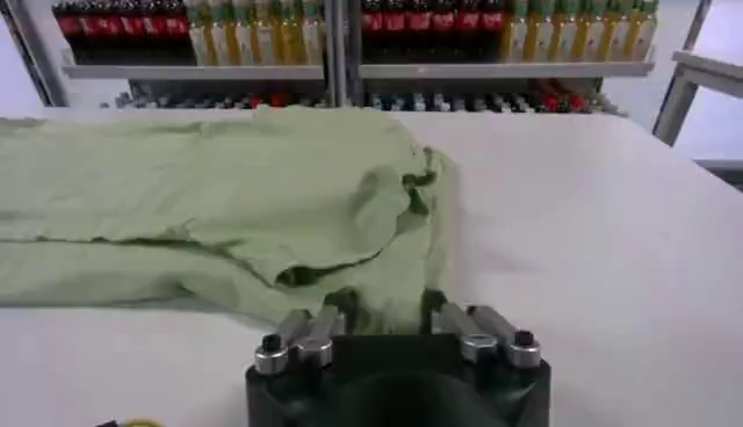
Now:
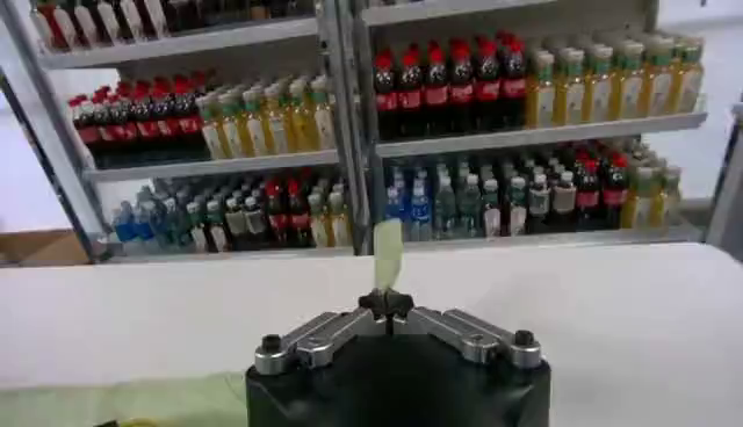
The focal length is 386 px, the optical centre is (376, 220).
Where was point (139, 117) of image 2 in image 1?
[124, 12]
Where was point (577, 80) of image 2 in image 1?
[548, 20]
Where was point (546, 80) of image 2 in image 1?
[520, 17]
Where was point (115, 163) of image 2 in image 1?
[96, 58]
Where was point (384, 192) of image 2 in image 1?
hidden
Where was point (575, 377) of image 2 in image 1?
[502, 165]
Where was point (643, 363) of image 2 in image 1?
[551, 161]
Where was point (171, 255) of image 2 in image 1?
hidden
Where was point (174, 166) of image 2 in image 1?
[157, 68]
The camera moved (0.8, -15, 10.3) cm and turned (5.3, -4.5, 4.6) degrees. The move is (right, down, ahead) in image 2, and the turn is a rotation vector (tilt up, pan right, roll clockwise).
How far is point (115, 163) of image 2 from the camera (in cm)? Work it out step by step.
Same point in image 1: (96, 58)
Lens distortion: small
With the camera's turn undone = (96, 58) rotated by (-5.3, 4.5, -4.6) degrees = (138, 125)
Disparity in y = 125 - 163 = -38 px
Pixels from centre = 125 - 220 = -95 px
Depth = (focal length * move down - pixels from centre * move ahead) / disparity = (386 * (-15) - (-95) * 10.3) / (-38) = (-5790 - (-978.5)) / (-38) = -4811.5 / (-38) = 126.6 cm
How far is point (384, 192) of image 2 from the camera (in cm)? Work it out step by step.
Same point in image 1: hidden, so can't triangulate
Depth: about 124.5 cm
